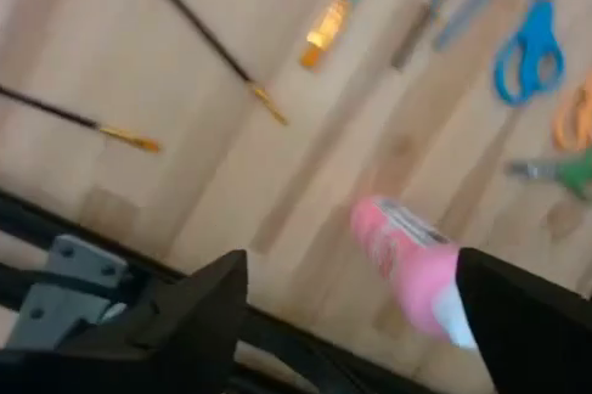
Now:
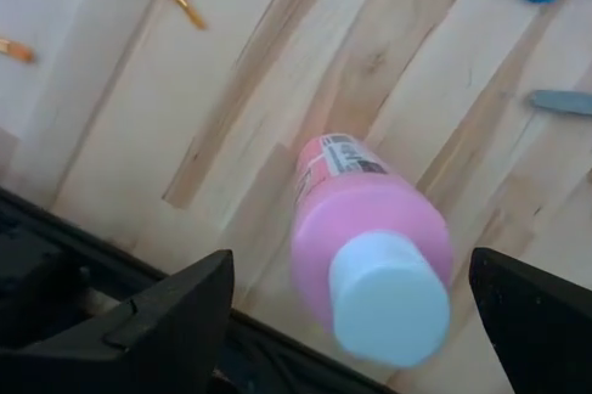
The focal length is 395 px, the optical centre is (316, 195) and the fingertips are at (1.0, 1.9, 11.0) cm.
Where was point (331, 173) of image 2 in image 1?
[419, 245]
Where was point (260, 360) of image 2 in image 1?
[324, 361]
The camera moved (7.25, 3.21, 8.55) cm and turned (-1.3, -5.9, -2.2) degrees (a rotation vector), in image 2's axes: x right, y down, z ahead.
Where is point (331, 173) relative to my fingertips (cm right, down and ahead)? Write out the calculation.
In image 1: (419, 245)
Lens distortion: small
With the camera's turn undone = (419, 245) rotated by (1.3, 5.9, 2.2) degrees = (462, 242)
Parallax in x = 462 − 331 = 131 px
Pixels from centre = 462 − 316 = 146 px
Depth = (focal length × move right − pixels from centre × move ahead) ÷ parallax = (395 × 7.25 − 146 × 8.55) ÷ 131 = (2863.75 − 1248.3) ÷ 131 = 1615.45 ÷ 131 = 12.3 cm
Right of the camera = (x − centre x) × depth ÷ focal length = (331 − 316) × 12.3 ÷ 395 = 0.5 cm
Down from the camera = (y − centre y) × depth ÷ focal length = (173 − 195) × 12.3 ÷ 395 = -0.7 cm
Offset = (right, down, depth) − fingertips = (0.5, -0.7, 12.3) − (1.0, 1.9, 11.0) = (-0.5, -2.6, 1.3) cm
Between the fingers? no
